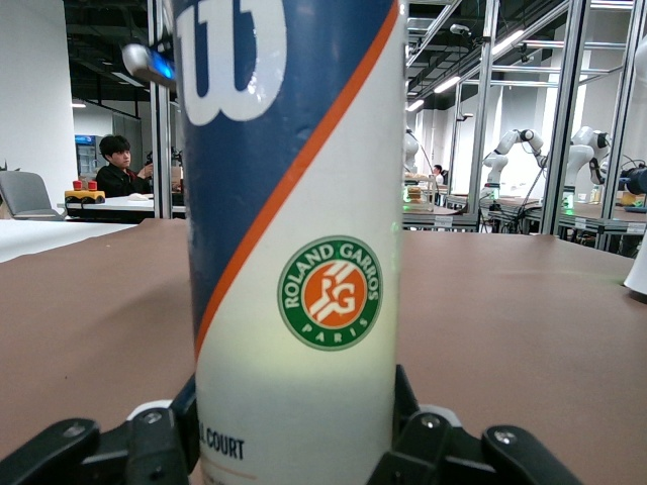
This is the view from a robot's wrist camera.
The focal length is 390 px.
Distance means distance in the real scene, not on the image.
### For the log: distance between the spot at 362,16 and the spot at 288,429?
~10.0 cm

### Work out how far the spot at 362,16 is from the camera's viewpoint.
~8.7 cm

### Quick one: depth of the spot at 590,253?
~90.6 cm

